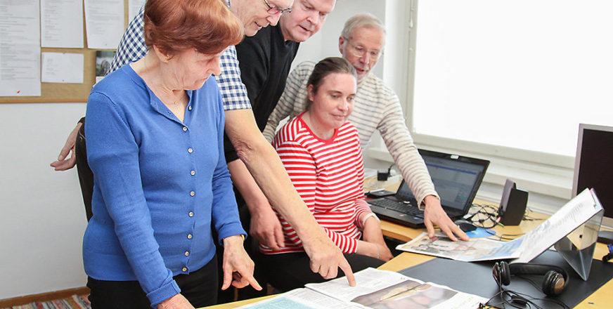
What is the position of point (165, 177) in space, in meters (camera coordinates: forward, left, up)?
(1.17, 0.32, -0.05)

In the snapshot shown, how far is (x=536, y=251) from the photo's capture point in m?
1.46

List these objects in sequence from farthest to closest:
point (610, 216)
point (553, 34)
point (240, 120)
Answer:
point (553, 34) → point (610, 216) → point (240, 120)

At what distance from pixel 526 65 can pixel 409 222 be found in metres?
1.25

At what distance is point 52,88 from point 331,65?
1.73 meters

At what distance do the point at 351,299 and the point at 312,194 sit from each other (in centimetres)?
64

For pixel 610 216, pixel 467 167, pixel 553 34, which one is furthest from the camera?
pixel 553 34

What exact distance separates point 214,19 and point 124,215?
0.45m

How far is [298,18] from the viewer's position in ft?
6.04

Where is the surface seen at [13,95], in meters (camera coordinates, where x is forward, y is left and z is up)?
(2.77, 1.59, 0.32)

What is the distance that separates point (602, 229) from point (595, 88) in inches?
29.7

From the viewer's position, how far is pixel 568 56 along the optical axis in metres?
2.53

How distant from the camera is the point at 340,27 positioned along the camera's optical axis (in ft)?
11.6

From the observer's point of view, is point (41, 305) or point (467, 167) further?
point (41, 305)

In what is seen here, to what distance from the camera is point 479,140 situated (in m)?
2.96

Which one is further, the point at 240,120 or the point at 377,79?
the point at 377,79

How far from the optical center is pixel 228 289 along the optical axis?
2.05 meters

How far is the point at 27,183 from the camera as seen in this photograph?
2.87m

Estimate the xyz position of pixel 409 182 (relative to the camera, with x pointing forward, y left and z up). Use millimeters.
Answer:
(2127, -427, -115)

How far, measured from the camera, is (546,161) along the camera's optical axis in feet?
8.64

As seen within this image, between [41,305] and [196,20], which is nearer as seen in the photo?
[196,20]

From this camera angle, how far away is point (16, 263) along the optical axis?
9.51 ft

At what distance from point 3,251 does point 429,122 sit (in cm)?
260
